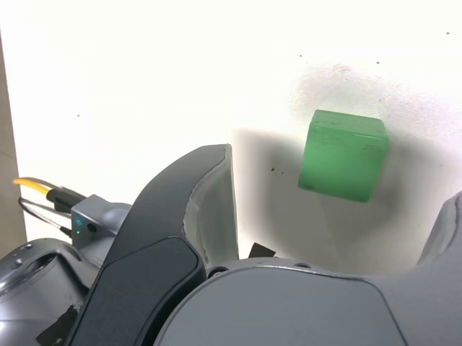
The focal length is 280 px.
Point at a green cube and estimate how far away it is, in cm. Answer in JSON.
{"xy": [343, 157], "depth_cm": 14.9}
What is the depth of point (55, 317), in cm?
20.2
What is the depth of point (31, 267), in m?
0.198
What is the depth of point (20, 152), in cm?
30.5
